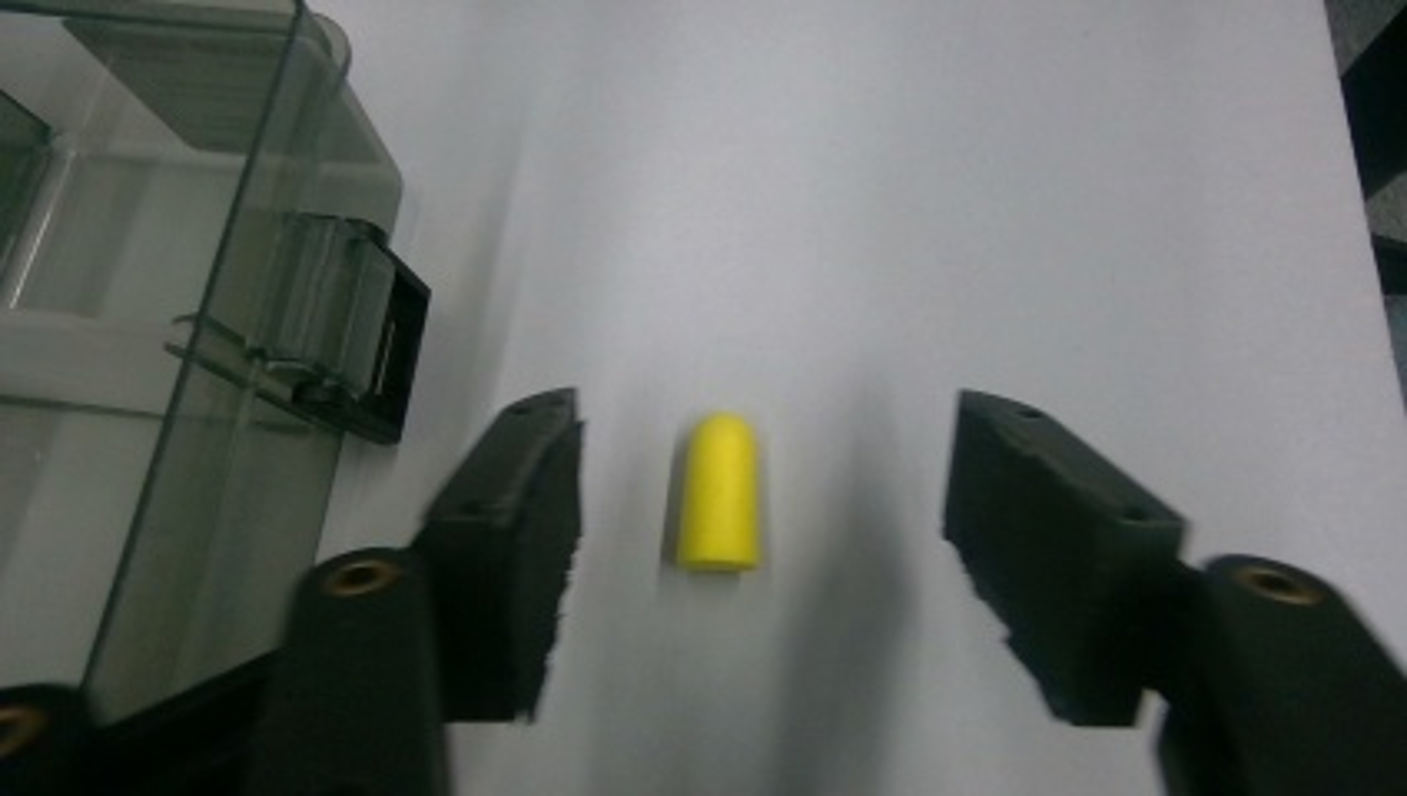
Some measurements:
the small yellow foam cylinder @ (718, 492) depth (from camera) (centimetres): 10.8
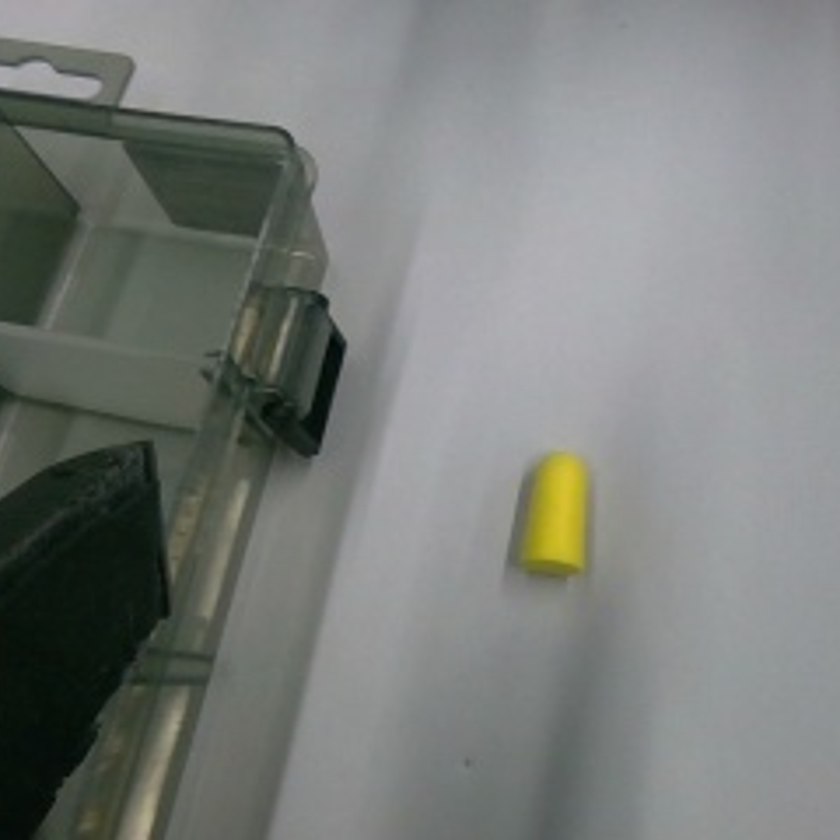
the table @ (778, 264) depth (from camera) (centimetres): 18.0
